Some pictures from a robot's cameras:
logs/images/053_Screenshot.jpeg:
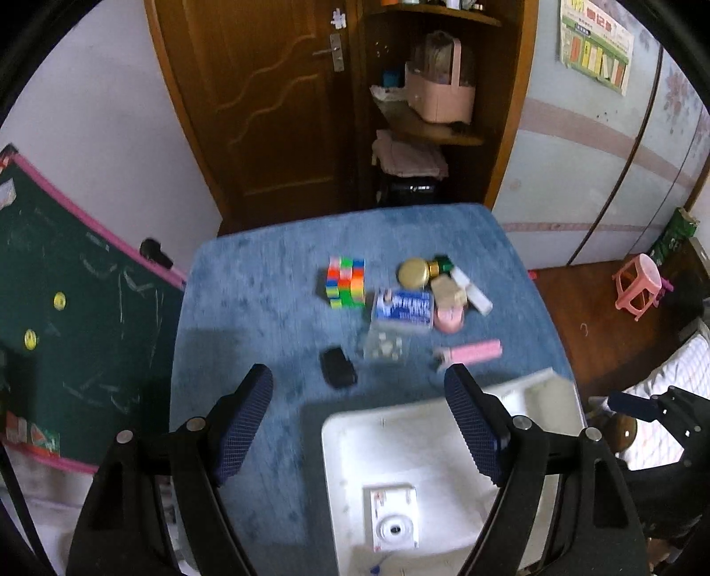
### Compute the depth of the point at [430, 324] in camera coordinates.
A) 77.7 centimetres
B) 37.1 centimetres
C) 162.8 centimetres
B)

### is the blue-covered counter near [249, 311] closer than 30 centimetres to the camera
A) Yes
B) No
B)

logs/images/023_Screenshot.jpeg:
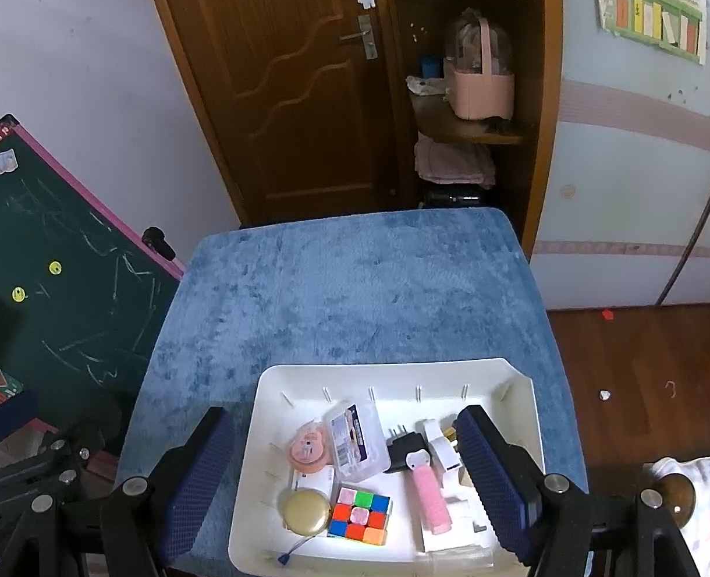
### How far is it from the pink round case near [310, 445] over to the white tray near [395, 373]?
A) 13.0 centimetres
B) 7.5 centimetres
A)

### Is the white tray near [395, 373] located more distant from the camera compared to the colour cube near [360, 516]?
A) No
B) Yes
B)

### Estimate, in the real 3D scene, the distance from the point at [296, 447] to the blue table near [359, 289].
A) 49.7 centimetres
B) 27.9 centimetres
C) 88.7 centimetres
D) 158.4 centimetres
B)

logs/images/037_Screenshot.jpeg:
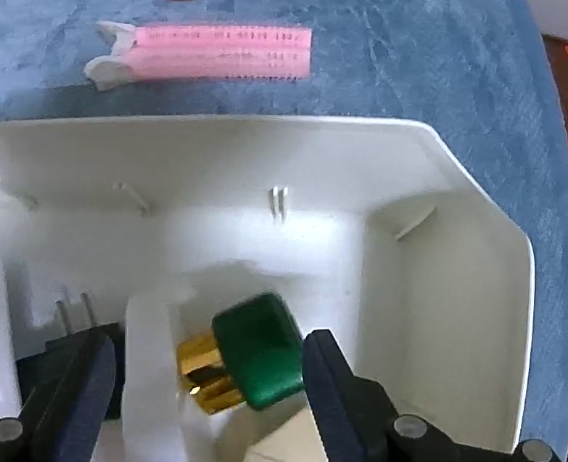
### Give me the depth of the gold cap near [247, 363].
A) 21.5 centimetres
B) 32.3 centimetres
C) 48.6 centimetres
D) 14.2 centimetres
D)

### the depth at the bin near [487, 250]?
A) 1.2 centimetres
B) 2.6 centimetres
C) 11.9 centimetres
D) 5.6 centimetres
C)

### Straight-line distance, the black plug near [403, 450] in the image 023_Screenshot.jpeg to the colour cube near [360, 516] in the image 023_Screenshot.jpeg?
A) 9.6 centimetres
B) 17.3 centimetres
A)

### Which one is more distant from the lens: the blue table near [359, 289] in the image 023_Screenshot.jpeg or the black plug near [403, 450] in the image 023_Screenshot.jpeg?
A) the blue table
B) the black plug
A)

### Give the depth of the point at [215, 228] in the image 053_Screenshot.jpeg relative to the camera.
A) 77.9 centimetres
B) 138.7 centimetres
B)

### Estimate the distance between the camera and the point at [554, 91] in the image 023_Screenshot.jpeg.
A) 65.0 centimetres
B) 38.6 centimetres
A)

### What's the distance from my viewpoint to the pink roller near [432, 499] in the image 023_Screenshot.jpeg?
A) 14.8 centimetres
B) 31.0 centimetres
B)

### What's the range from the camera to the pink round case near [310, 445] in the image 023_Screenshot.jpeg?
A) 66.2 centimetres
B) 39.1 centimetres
B)

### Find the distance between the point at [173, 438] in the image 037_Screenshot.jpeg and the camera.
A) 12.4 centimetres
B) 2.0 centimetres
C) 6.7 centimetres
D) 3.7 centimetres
A)

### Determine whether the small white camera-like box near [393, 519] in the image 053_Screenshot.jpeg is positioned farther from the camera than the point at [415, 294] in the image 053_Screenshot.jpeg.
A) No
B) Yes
A)

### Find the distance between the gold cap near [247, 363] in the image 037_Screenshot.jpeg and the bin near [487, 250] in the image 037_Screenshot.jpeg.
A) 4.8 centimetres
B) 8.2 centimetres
B)

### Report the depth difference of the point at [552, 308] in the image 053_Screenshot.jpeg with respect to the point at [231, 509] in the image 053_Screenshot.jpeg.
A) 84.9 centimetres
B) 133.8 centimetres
A)

